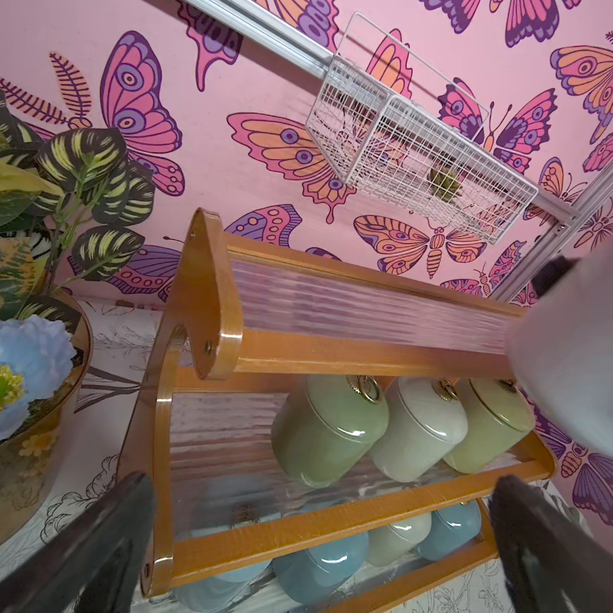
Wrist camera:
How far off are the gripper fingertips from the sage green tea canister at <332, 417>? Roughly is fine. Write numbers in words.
One hundred fifty-three millimetres
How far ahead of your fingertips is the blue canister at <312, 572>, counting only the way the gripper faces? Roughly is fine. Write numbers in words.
One hundred ten millimetres
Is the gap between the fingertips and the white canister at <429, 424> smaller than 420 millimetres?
Yes
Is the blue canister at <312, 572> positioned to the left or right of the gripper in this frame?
Left
